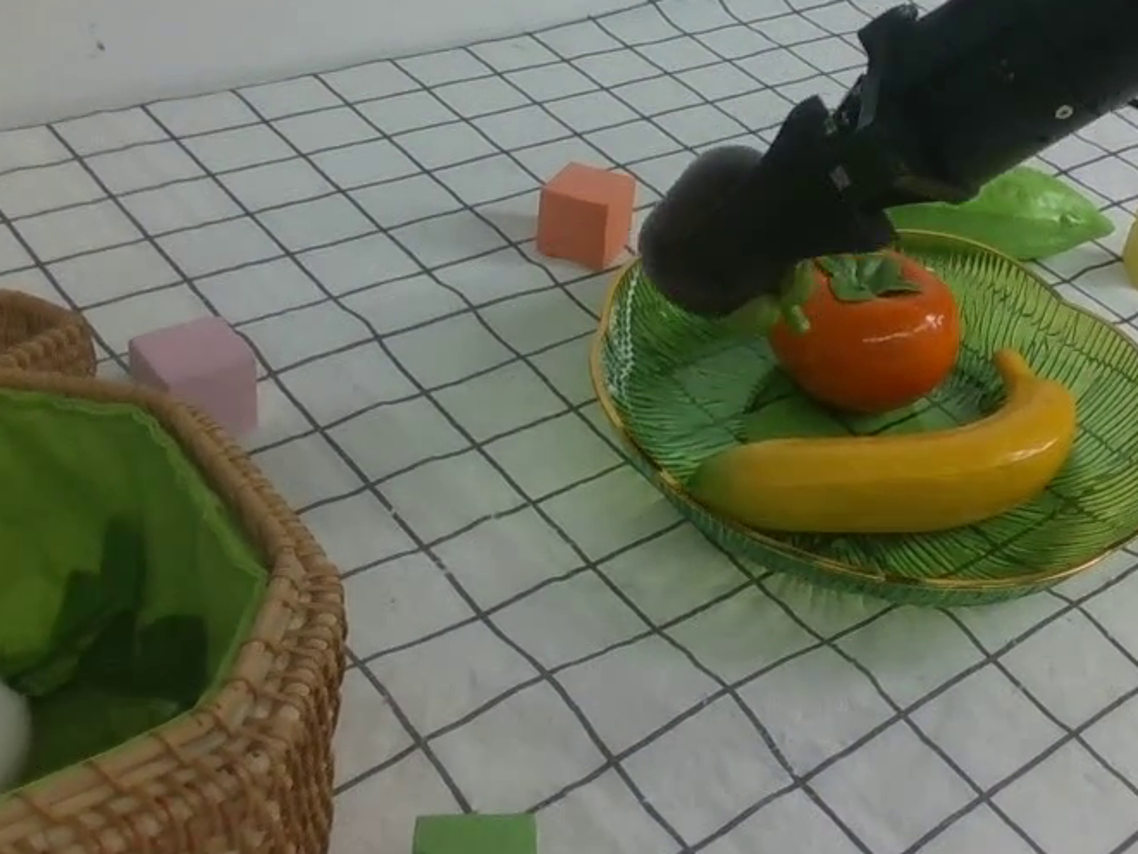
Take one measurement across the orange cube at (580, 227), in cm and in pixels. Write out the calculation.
True span ≈ 4.8 cm
Endpoints: (572, 262), (596, 165)
Span in the image = √((596 − 572)² + (262 − 165)²) = 100 px
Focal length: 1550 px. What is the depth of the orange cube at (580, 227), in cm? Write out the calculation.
Depth = focal length × true span / span in the image = 1550 × 4.8 / 100 = 74.4 cm
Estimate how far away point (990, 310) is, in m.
0.74
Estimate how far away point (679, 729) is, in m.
0.52
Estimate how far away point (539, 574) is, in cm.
57.5
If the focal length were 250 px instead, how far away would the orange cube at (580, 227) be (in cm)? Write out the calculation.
Depth = focal length × true span / span in the image = 250 × 4.8 / 100 = 12.0 cm
